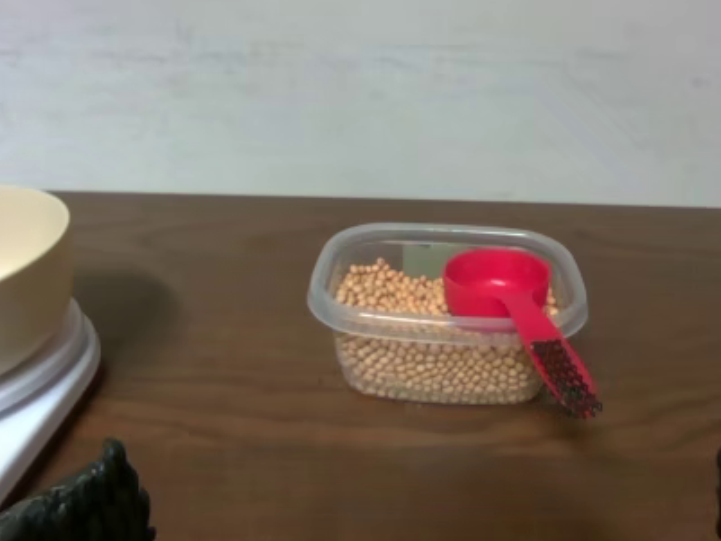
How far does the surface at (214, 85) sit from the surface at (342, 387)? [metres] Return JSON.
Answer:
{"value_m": 0.355}
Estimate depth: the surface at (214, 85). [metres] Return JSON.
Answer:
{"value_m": 0.582}
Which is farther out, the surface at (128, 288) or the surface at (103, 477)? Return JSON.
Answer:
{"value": "surface at (128, 288)"}
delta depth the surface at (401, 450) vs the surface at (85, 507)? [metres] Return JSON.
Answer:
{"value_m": 0.232}
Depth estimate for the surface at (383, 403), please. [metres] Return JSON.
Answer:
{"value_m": 0.353}
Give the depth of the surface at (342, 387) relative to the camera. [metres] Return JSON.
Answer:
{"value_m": 0.368}
